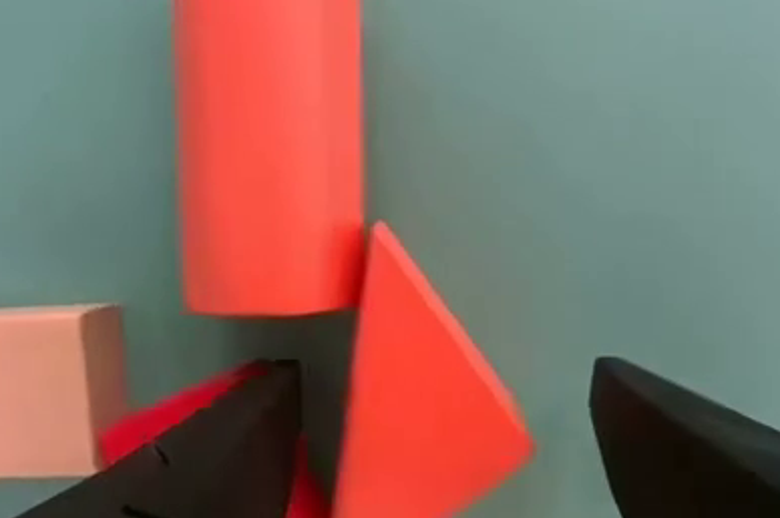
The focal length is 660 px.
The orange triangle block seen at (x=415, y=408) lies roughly 0.012 metres from the fingertips.
